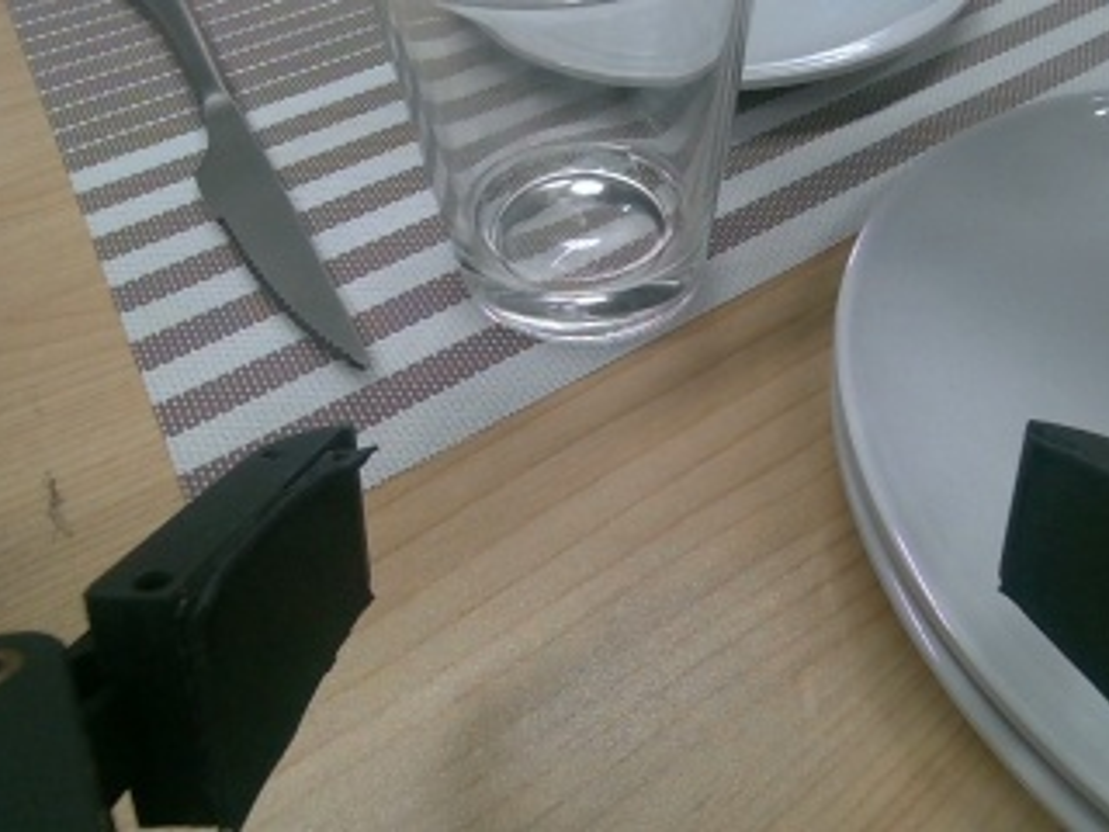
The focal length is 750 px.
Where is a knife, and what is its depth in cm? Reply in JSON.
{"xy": [237, 182], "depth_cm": 21.1}
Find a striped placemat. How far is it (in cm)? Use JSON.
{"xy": [247, 386], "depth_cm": 17.6}
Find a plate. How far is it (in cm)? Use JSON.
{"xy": [1089, 286], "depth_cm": 18.0}
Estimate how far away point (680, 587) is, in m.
0.15
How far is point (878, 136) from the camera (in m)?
0.23
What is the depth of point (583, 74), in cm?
12.3
